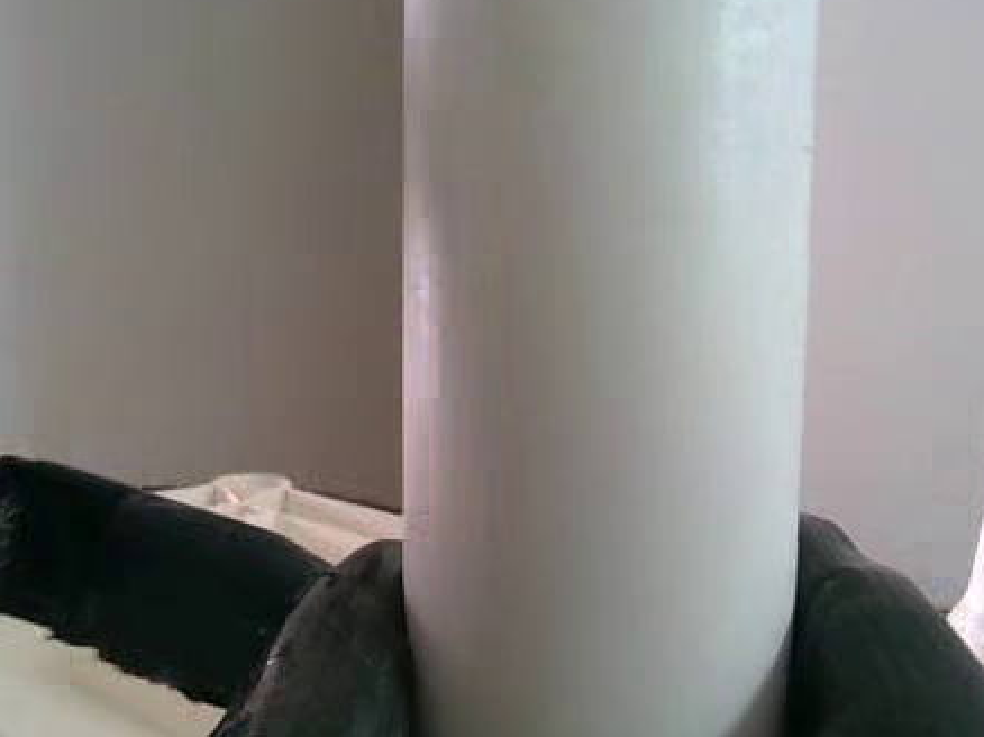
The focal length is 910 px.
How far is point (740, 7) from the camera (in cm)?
6.3
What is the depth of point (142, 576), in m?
0.14
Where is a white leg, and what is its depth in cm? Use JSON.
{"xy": [607, 122], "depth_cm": 6.2}
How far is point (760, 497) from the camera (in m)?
0.07
